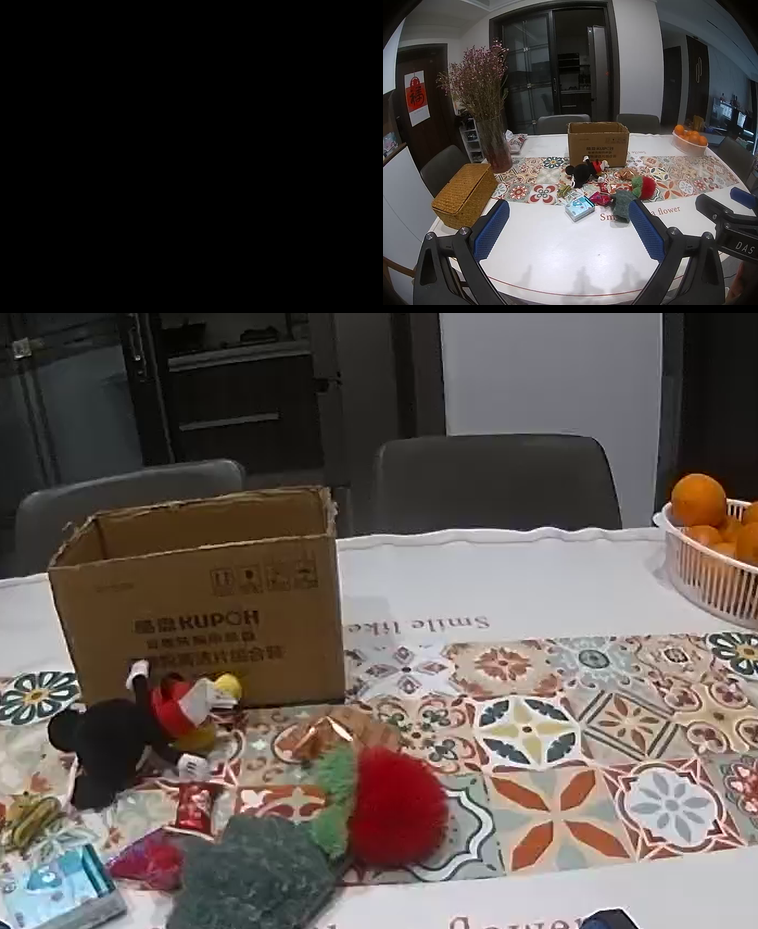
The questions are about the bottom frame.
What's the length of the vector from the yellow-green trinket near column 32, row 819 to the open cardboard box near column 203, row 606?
About 8.4 inches.
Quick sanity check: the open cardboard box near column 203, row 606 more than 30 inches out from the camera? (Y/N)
N.
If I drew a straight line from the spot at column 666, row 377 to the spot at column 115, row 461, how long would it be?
About 61.8 inches.
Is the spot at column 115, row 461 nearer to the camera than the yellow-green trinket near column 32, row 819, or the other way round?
The yellow-green trinket near column 32, row 819.
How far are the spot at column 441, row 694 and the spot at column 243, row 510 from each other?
About 10.0 inches.
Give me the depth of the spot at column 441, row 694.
About 22.8 inches.
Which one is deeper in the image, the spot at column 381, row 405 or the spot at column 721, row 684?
The spot at column 381, row 405.
